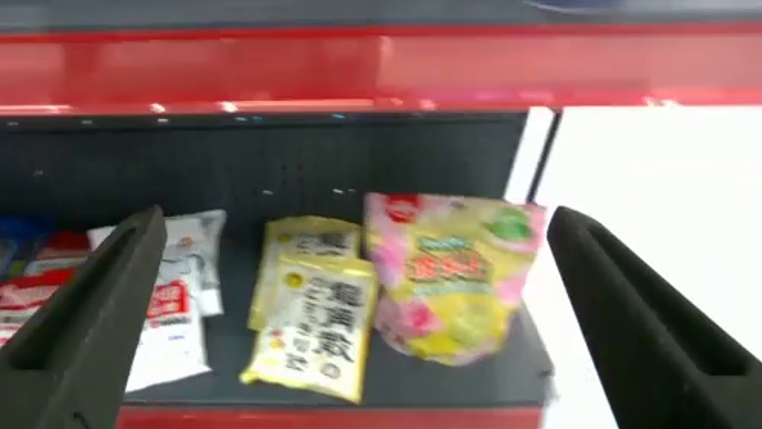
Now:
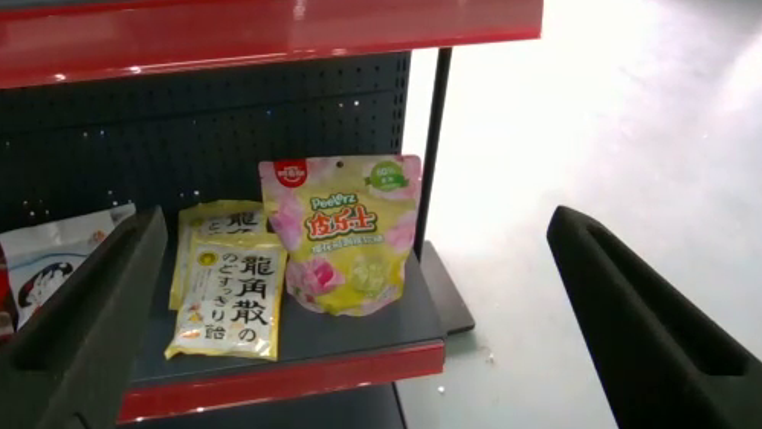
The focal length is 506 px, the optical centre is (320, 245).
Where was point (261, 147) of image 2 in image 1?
[362, 166]
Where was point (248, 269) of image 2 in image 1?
[335, 297]
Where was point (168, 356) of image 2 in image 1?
[245, 381]
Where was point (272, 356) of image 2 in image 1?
[355, 397]
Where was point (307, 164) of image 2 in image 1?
[420, 200]
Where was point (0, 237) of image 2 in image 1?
[91, 232]
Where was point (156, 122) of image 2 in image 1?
[258, 132]
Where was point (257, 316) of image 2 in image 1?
[342, 352]
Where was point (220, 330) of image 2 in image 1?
[302, 361]
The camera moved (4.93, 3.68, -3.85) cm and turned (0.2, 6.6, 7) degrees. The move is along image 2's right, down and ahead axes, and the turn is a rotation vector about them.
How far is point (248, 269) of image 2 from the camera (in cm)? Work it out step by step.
Same point in image 1: (335, 297)
Lens distortion: small
With the camera's turn undone = (335, 297) rotated by (-0.2, -6.6, -7) degrees = (283, 300)
Parallax in x = 283 − 248 = 35 px
Pixels from centre = 283 − 320 = -37 px
Depth = (focal length × move right − pixels from centre × move ahead) / parallax = (506 × 4.93 − (-37) × (-3.85)) / 35 = (2494.58 − 142.45) / 35 = 2352.13 / 35 = 67.2 cm
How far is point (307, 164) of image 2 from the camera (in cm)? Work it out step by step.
Same point in image 1: (420, 200)
Lens distortion: small
With the camera's turn undone = (420, 200) rotated by (-0.2, -6.6, -7) degrees = (355, 194)
Parallax in x = 355 − 307 = 48 px
Pixels from centre = 355 − 320 = 35 px
Depth = (focal length × move right − pixels from centre × move ahead) / parallax = (506 × 4.93 − 35 × (-3.85)) / 48 = (2494.58 − (-134.75)) / 48 = 2629.33 / 48 = 54.8 cm
